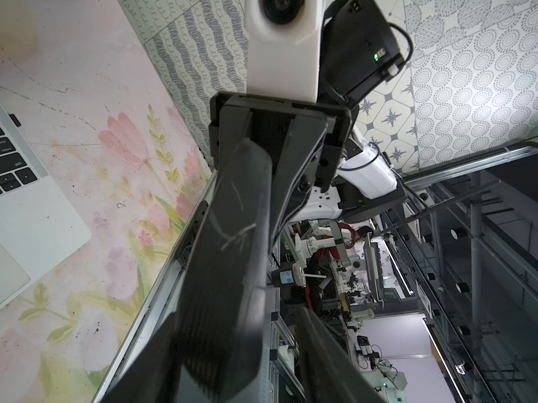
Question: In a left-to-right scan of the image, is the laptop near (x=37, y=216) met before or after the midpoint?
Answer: before

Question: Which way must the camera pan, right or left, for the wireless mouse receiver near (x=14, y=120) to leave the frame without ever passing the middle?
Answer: right

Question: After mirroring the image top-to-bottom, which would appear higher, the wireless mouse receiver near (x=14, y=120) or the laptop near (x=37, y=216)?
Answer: the laptop

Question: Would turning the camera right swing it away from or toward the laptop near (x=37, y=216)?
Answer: away from

